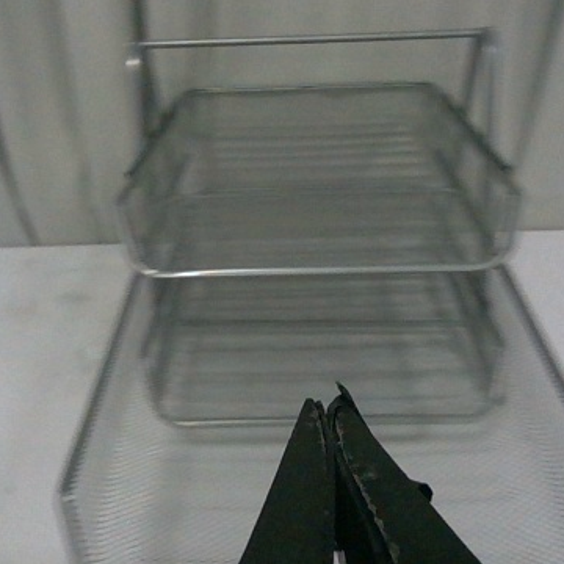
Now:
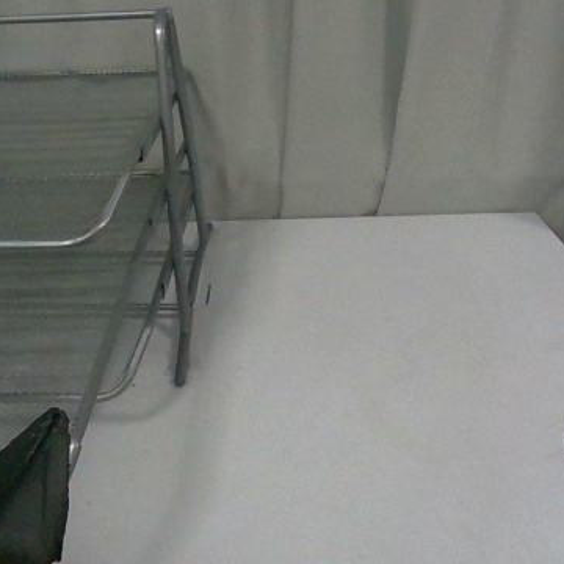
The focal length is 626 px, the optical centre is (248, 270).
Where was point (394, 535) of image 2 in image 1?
hidden
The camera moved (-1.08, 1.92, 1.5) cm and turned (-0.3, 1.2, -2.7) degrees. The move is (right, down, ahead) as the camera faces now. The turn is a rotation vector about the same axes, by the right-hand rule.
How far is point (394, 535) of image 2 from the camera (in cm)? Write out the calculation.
Match in image 1: hidden, so can't triangulate
Depth: about 37.7 cm
